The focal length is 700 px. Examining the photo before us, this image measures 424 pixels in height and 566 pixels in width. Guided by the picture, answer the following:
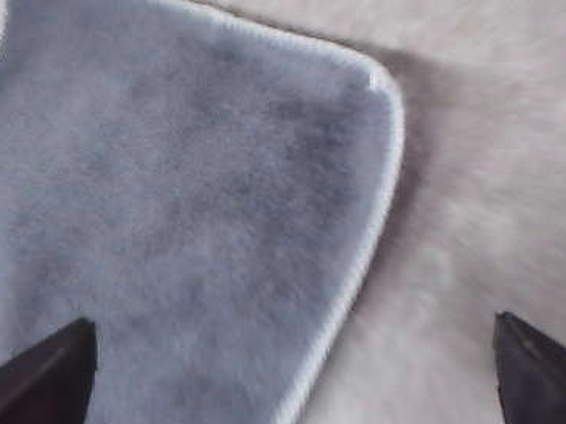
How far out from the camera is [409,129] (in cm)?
21.5

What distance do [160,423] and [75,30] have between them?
191 mm

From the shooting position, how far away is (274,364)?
0.714 feet

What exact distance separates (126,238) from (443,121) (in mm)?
129

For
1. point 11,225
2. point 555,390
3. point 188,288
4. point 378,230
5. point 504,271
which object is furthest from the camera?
point 11,225

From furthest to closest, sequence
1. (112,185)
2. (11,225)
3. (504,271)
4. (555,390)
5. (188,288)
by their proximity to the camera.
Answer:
1. (11,225)
2. (112,185)
3. (188,288)
4. (504,271)
5. (555,390)

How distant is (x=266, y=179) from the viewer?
0.241m

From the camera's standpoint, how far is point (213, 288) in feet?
0.786

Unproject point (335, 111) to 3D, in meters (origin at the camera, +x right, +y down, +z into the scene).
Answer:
(0.017, -0.034, 0.233)

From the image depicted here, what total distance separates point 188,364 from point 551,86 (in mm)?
142

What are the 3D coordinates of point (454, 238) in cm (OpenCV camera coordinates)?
(4.8, 0.7, 19.7)

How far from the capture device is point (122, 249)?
0.270 metres

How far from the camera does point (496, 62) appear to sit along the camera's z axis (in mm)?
205

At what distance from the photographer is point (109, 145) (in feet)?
0.961

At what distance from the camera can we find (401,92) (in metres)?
0.221

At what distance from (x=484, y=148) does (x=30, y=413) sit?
0.143 meters

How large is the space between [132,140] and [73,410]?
0.184 metres

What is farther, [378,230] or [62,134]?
[62,134]

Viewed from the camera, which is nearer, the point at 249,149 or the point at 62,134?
the point at 249,149

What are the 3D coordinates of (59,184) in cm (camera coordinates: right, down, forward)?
(-9.6, -1.2, 30.3)

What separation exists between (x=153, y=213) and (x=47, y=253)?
0.182 feet

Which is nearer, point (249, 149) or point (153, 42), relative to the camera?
point (249, 149)

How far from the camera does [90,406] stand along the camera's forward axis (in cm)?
25.4
